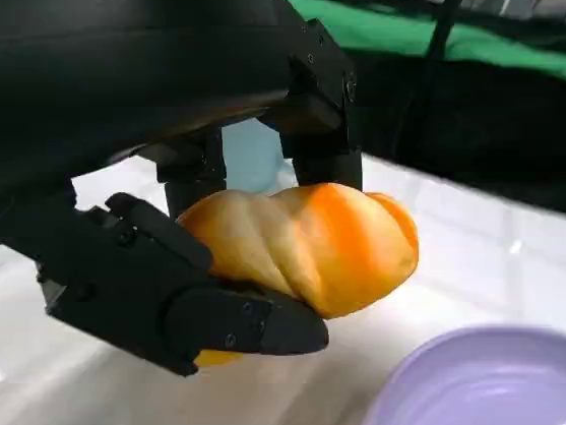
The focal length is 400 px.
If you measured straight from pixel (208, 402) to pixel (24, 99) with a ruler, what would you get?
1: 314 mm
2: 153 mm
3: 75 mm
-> 2: 153 mm
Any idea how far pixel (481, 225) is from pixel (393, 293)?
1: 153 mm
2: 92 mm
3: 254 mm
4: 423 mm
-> 1: 153 mm
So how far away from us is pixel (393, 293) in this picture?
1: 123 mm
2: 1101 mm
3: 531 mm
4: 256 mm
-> 4: 256 mm
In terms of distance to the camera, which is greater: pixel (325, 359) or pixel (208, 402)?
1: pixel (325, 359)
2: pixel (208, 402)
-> 1: pixel (325, 359)
